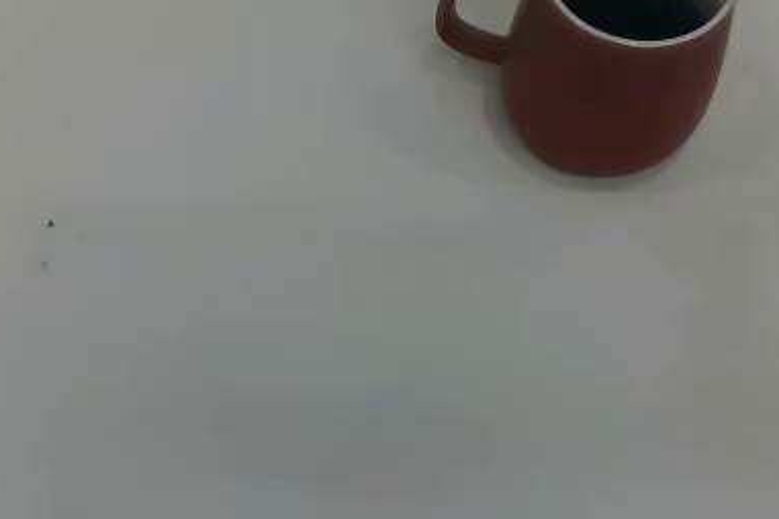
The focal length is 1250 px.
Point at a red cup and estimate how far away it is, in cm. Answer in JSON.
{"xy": [600, 101], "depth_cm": 51.1}
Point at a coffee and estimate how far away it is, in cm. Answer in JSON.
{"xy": [622, 3], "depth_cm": 53.8}
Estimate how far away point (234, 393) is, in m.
0.518
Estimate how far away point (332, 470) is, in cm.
50.4
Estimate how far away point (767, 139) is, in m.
0.584
